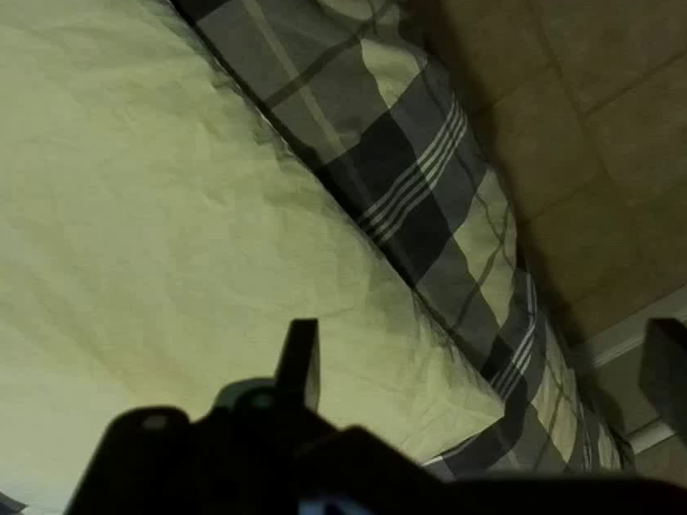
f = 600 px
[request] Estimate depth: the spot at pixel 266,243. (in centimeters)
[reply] 48.8 centimeters, roughly.
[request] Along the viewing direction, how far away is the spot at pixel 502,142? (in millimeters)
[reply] Roughly 1230 millimeters.
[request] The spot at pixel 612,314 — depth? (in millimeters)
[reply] 1519 millimeters from the camera.
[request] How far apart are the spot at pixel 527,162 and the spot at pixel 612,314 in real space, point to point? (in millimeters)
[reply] Around 528 millimeters, point to point.
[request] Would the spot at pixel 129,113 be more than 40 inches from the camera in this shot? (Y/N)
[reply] N
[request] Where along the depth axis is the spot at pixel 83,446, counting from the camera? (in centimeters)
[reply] 54.6 centimeters.
